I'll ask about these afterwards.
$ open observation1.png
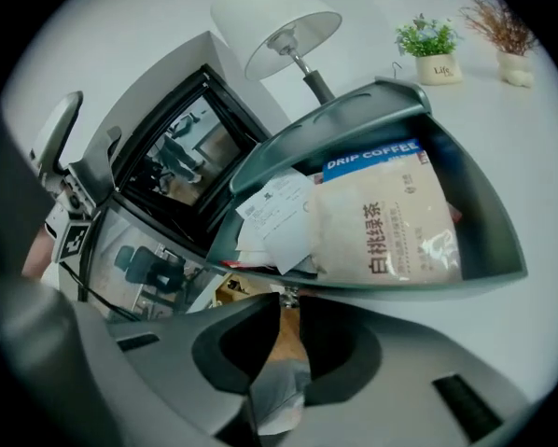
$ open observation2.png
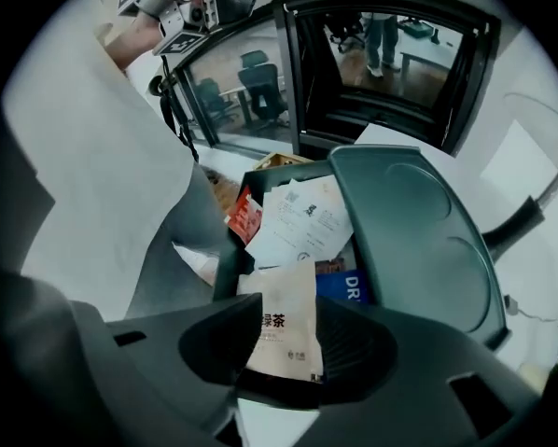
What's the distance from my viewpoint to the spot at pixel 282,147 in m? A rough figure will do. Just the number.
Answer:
1.57
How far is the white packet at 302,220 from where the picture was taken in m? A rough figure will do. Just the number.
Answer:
0.14
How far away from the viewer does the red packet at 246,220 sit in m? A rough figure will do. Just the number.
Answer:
0.16
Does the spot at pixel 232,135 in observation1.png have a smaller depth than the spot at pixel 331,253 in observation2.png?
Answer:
Nope.
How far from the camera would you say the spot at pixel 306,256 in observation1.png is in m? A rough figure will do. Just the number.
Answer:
0.11
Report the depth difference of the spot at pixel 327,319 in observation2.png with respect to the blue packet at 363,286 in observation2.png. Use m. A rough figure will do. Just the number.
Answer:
-0.02
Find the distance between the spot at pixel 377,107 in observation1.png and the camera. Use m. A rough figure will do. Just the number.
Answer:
0.09
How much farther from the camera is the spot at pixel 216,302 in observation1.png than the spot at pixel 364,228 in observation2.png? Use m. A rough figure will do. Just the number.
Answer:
0.86
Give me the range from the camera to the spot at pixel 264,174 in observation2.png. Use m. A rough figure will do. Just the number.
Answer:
0.19
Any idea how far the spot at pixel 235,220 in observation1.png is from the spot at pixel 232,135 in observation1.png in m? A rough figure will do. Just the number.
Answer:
1.26
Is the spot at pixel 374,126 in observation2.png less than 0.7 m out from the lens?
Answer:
Yep.
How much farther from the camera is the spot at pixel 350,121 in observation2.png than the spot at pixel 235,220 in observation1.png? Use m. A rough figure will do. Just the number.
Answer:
0.64
